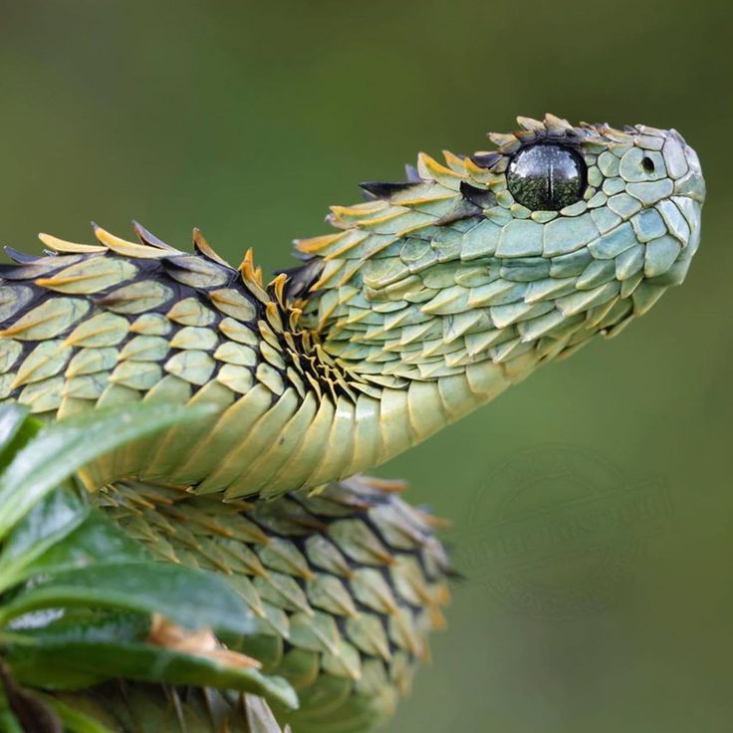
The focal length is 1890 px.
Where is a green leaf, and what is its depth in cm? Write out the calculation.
Position in the image: (137, 666)
Edge pixels: (8, 654), (289, 684)
Apparent span = sqrt((289 - 8)^2 + (684 - 654)^2) = 283 px
True span ≈ 1.7 cm
Distance = focal length * true span / apparent span = 1890 * 1.7 / 283 = 11.4 cm
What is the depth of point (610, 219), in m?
0.14
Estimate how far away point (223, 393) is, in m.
0.14
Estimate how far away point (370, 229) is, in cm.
14.8
